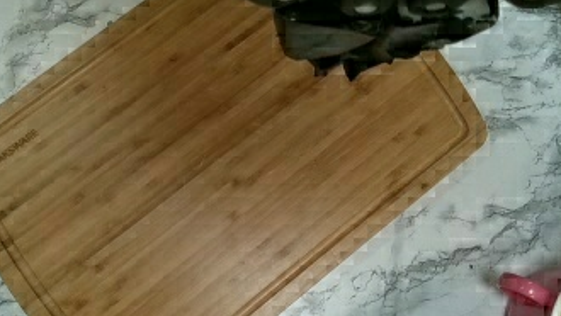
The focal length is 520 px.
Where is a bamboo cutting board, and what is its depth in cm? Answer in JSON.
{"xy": [201, 187], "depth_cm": 45.2}
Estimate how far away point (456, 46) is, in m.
0.493
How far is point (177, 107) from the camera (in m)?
0.465
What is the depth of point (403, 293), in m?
0.446
